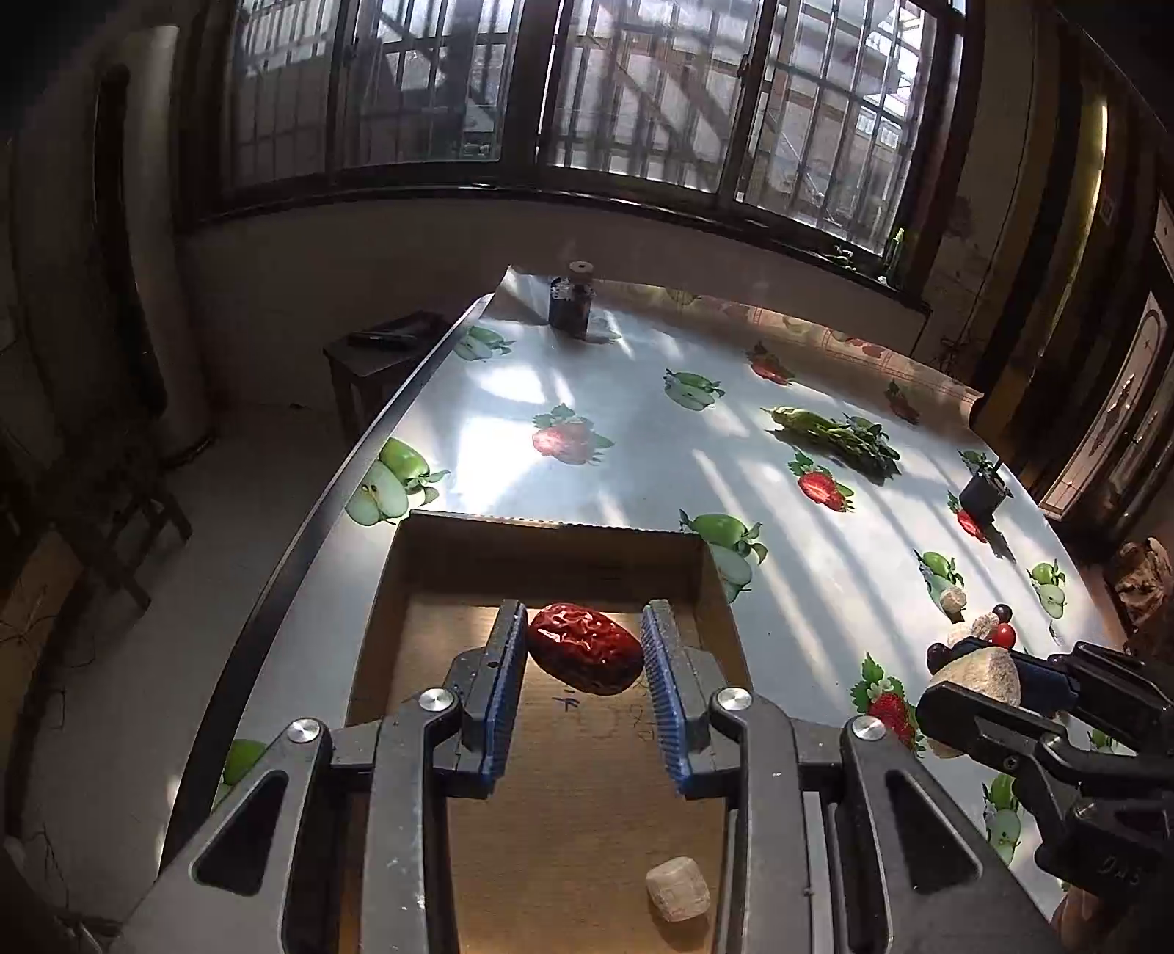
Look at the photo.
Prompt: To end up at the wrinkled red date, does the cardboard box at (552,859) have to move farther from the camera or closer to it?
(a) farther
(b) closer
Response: b

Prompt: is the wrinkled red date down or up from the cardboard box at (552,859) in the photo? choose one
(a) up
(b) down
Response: a

